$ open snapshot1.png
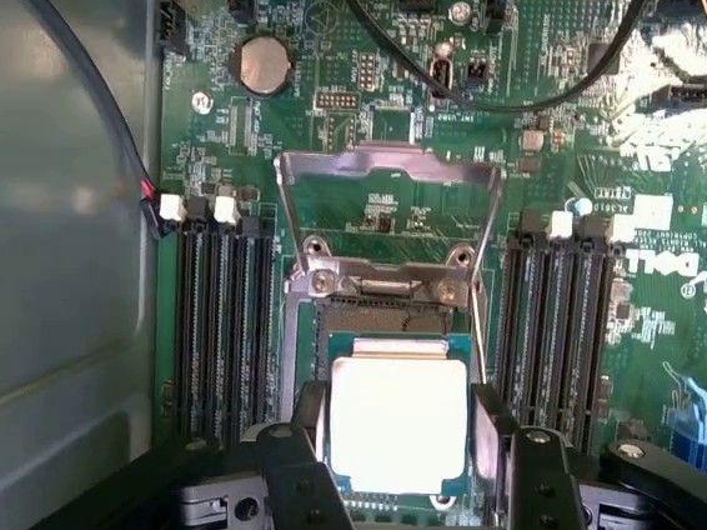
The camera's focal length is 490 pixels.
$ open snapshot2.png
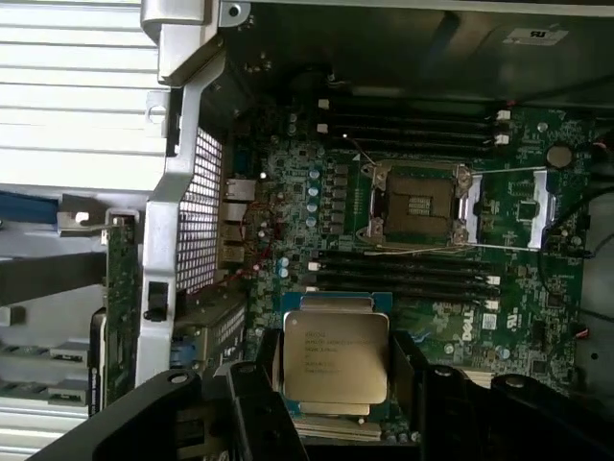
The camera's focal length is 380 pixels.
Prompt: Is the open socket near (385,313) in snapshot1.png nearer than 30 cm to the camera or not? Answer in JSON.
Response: {"answer": true}

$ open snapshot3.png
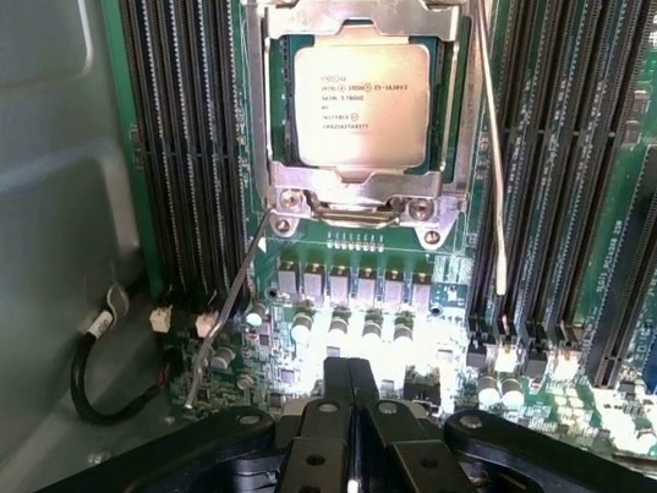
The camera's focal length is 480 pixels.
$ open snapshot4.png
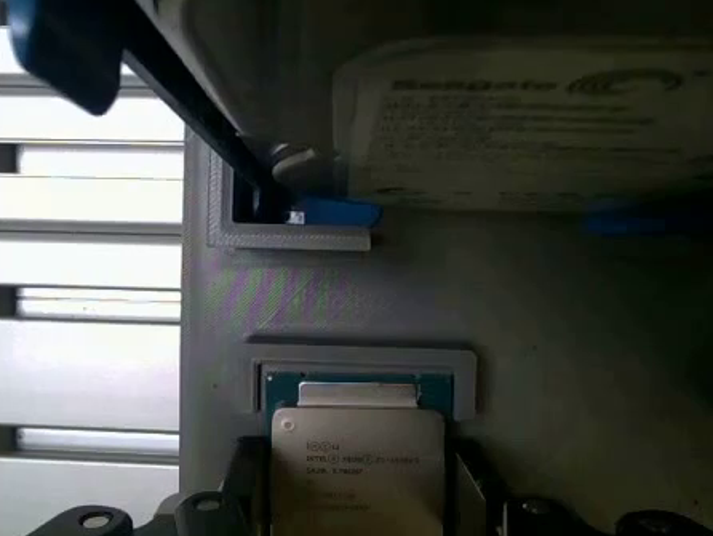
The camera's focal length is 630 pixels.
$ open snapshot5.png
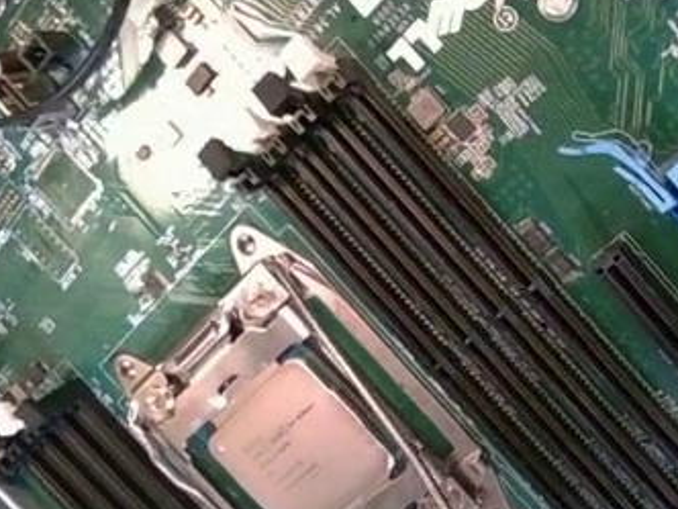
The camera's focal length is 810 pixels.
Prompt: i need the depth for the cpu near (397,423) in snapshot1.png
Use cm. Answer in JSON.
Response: {"answer_cm": 14.0}

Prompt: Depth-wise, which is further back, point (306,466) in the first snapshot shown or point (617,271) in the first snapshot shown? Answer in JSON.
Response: {"answer": "point (617,271) in the first snapshot shown"}

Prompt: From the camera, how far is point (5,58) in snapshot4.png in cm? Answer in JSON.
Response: {"answer_cm": 16.3}

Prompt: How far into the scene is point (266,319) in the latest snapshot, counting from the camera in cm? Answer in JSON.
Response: {"answer_cm": 20.9}

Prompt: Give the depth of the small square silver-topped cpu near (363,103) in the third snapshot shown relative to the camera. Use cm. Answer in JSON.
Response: {"answer_cm": 15.5}

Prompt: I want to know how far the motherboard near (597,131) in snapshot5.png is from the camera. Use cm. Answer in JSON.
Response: {"answer_cm": 17.1}

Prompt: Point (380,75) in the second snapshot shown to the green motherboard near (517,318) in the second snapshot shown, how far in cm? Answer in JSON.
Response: {"answer_cm": 23.7}

